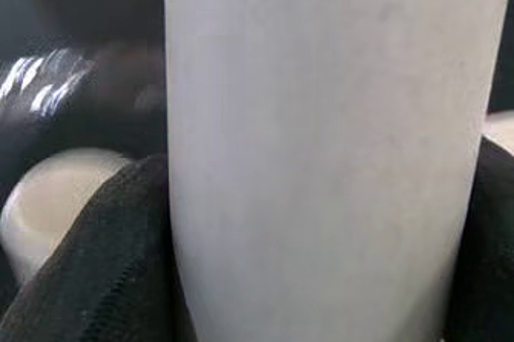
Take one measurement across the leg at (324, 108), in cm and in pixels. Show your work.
True size ≈ 3.4 cm
Endpoints: (168, 108), (485, 108)
Apparent size = 485 - 168 = 317 px
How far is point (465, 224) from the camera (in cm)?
7.3
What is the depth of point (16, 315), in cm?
6.3
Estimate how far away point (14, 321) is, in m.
0.063
